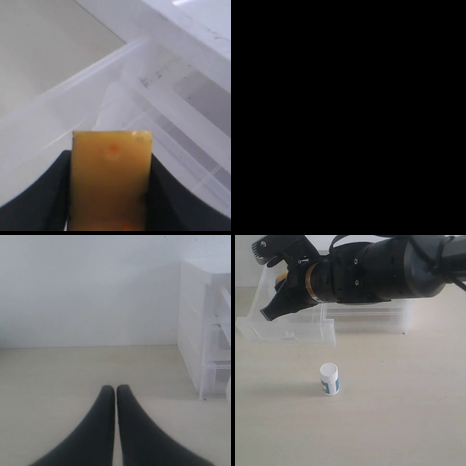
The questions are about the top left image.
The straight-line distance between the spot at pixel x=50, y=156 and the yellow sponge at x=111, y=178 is 24.5 cm.
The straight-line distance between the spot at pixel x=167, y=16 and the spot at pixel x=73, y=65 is 31.9 cm.
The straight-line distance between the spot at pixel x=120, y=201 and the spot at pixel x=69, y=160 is 2.8 cm.
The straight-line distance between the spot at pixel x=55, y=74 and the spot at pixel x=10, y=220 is 39.2 cm.
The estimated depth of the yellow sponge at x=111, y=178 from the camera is 10.2 cm.
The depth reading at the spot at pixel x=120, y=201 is 10.3 cm.
